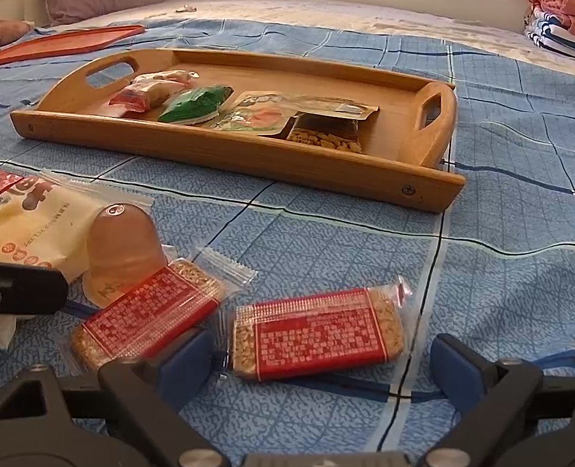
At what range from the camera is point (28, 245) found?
16.1cm

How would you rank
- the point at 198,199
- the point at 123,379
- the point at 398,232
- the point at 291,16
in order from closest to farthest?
1. the point at 123,379
2. the point at 398,232
3. the point at 198,199
4. the point at 291,16

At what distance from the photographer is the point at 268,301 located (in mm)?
161

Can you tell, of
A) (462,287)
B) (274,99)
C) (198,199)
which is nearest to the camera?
(462,287)

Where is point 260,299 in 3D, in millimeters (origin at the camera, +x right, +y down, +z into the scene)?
(-11, 27, 176)

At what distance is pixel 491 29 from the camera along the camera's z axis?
1256 millimetres

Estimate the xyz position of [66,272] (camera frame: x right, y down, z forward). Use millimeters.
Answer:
(-93, 16, 161)

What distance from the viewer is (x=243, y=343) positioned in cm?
14.8

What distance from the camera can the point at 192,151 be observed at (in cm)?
27.4

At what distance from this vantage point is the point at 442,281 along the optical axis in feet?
0.606

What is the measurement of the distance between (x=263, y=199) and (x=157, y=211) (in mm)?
62

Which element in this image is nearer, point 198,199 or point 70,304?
point 70,304

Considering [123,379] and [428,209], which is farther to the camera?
[428,209]

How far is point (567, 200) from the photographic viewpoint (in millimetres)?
260

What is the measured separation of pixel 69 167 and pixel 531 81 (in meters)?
0.592

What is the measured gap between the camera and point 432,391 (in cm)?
13.4

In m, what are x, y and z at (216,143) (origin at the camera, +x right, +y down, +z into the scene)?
(-0.046, -0.057, 0.265)

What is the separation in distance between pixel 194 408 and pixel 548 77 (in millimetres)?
640

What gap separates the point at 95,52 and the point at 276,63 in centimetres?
38.5

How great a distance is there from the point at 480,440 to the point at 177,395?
8.2cm

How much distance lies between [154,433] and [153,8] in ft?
5.114

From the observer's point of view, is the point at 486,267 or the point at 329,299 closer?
the point at 329,299

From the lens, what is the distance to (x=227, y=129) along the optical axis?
0.293 m
